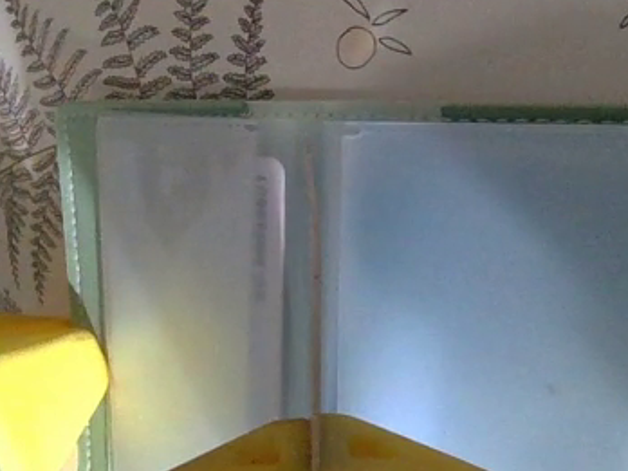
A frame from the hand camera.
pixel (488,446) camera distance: 111 mm
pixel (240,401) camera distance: 145 mm
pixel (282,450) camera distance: 83 mm
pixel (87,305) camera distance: 179 mm
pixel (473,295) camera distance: 109 mm
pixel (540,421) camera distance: 106 mm
